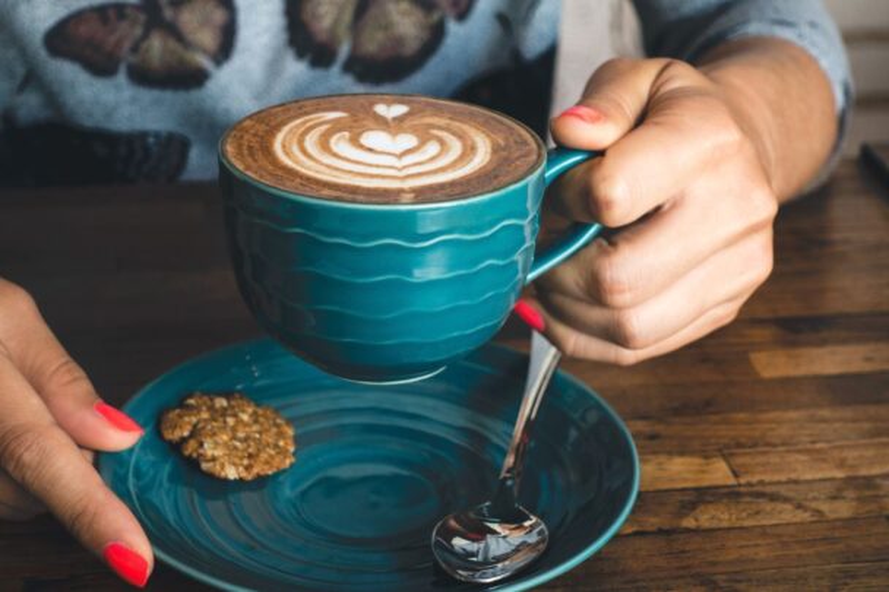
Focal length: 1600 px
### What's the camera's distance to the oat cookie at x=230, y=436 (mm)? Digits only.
554

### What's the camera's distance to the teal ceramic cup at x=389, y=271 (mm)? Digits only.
477

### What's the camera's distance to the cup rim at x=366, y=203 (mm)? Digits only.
467

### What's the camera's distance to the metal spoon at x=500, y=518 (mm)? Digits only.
525

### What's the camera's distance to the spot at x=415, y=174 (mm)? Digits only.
495

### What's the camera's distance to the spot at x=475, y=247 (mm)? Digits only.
484

